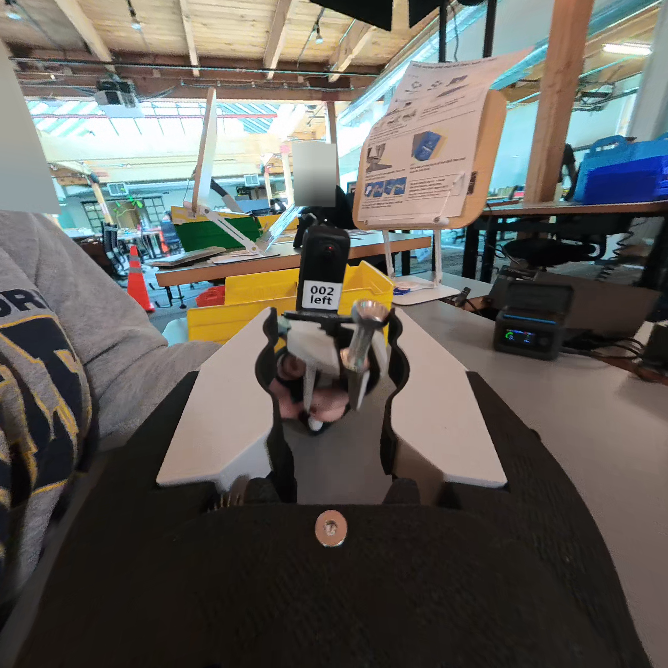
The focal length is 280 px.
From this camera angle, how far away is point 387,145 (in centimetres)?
65.0

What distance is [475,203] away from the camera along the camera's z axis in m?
0.527

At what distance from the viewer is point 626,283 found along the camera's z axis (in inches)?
94.89

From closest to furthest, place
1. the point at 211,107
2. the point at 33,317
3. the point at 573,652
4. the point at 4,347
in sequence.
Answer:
the point at 573,652 < the point at 4,347 < the point at 33,317 < the point at 211,107

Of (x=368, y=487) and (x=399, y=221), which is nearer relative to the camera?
(x=368, y=487)

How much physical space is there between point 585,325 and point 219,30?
602.6cm

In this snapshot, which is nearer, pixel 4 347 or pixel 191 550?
pixel 191 550

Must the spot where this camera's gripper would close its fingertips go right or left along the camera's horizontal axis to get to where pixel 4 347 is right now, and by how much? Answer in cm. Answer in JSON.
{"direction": "left", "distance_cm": 25.9}

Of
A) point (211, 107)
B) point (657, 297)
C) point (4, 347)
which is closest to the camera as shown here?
point (4, 347)

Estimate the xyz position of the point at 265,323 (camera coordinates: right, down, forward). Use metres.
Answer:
(-0.029, -0.005, 0.120)

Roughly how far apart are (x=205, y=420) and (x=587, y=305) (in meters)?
0.574

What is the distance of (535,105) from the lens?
359.0 cm

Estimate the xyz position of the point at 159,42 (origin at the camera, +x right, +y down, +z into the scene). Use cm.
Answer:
(-254.5, -425.4, 408.7)

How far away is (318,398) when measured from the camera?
23.9 centimetres

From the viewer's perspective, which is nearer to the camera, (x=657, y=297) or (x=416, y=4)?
(x=657, y=297)

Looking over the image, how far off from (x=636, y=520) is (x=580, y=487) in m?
0.030

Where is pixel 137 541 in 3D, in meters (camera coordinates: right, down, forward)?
(-0.036, 0.038, 0.052)

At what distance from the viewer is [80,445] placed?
0.842 feet

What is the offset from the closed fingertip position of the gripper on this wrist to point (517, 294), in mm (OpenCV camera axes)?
(264, -44, 249)

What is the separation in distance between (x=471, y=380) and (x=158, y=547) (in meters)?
0.087

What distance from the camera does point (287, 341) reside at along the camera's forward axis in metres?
0.197

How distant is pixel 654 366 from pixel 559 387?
0.117 meters

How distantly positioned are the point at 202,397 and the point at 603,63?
16.962 feet

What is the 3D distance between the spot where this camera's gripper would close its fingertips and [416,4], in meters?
0.952

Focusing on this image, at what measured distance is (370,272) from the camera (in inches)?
20.04

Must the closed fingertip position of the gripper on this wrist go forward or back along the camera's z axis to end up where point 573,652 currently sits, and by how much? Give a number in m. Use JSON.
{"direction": "back", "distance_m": 0.116}

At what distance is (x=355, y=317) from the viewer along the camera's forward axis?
0.440 ft
